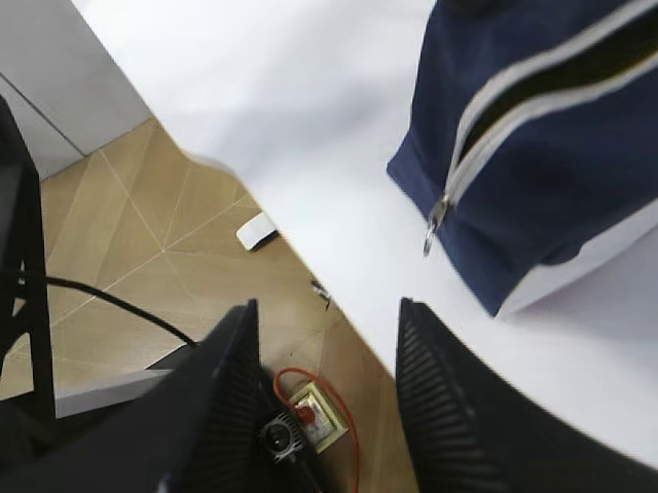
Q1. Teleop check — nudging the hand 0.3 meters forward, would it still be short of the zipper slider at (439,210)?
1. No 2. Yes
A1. 1.

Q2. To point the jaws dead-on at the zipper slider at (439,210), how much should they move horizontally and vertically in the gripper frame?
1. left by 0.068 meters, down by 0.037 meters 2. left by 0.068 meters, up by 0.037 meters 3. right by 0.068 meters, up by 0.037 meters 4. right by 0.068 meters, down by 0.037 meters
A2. 4.

